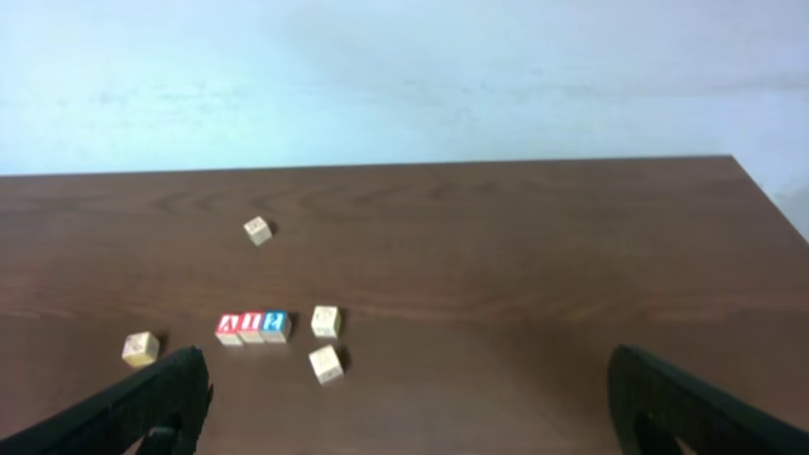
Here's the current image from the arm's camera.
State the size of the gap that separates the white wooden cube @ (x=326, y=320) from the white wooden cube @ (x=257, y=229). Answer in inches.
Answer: 7.5
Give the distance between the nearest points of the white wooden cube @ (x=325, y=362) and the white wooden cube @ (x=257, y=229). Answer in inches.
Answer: 9.7
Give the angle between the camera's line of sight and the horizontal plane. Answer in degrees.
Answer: 46
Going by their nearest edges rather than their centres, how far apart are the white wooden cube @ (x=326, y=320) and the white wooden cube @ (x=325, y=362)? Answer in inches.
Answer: 1.1
